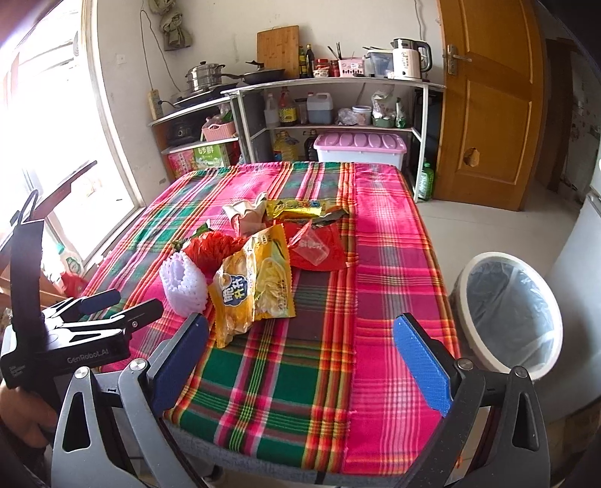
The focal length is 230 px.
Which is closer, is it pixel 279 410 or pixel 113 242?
pixel 279 410

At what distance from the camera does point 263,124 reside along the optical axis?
55.60 inches

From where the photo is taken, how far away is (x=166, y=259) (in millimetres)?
336

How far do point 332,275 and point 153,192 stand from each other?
165.8 centimetres

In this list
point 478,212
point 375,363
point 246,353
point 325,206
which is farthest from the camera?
point 478,212

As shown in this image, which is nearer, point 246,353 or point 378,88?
point 246,353

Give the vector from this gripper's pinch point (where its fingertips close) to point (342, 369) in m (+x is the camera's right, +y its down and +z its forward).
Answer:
(0.038, 0.070, 0.059)

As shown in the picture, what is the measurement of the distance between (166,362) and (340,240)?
0.890 ft

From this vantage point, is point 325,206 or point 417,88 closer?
point 325,206

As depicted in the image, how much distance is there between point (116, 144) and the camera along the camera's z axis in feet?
3.356

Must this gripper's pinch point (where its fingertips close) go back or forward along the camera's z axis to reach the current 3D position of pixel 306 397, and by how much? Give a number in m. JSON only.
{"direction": "forward", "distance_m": 0.044}

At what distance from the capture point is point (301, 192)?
431 mm

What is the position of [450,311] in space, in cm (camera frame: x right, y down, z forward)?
(17.1, 6.7, 21.4)

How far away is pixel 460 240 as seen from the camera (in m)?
0.993

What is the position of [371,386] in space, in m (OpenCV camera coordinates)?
(0.064, 0.119, 0.173)

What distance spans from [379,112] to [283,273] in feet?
4.423

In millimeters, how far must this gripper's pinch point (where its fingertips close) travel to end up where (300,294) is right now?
128

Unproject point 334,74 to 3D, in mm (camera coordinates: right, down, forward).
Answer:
(215, -1091, 1092)

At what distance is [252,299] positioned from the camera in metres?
0.216

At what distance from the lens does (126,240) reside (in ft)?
1.295

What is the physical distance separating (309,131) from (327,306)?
1499 millimetres

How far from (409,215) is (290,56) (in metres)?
1.446

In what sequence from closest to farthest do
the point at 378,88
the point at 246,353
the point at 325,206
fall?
1. the point at 246,353
2. the point at 325,206
3. the point at 378,88

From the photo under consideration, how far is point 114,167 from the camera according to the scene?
3.623 feet

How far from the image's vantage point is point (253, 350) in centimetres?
21.3

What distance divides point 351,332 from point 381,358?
0.134ft

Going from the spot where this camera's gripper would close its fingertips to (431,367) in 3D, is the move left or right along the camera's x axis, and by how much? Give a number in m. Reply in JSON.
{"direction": "right", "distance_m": 0.050}
